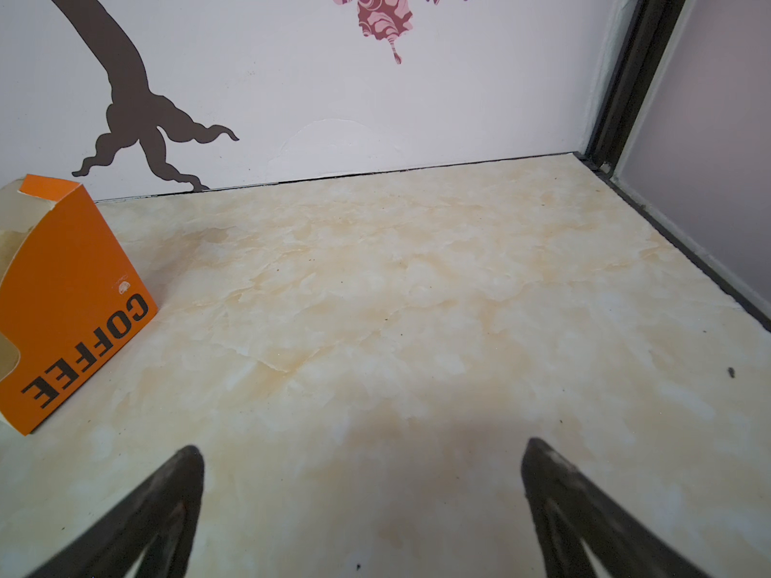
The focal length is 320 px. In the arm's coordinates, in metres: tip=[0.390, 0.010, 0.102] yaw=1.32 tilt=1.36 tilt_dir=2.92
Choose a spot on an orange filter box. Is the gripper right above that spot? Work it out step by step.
Orange filter box: pixel (45, 292)
Going straight down, the gripper lands at: (378, 549)
Gap right in the image ≈ -0.194 m
Gap up in the image ≈ 0.108 m
Image right, in the arm's axes = (cos(yaw), sin(yaw)) = (cos(1.32), sin(1.32)) = (0.248, 0.969)
Image up, in the arm's axes = (-sin(yaw), cos(yaw)) = (-0.969, 0.248)
Move = gap right × image right + gap up × image up = -0.194 × (0.248, 0.969) + 0.108 × (-0.969, 0.248) = (-0.153, -0.161) m
New position = tip + move = (0.390, 0.010) + (-0.153, -0.161) = (0.237, -0.151) m
Length of the move = √((-0.153)² + (-0.161)²) = 0.222 m
Lined up (within 0.02 m)? 0.222 ≥ 0.02, so no
